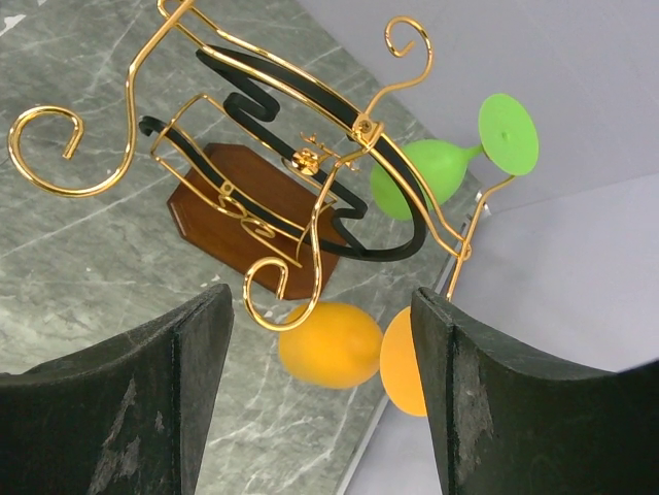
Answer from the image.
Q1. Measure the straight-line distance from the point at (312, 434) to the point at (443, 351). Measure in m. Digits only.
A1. 0.457

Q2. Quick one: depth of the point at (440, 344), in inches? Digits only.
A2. 4.2

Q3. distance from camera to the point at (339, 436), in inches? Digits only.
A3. 20.5

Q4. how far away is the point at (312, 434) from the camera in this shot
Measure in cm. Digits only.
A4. 50.6

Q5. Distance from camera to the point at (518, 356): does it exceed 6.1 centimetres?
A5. yes

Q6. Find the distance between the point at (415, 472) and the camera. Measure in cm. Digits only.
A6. 48.8

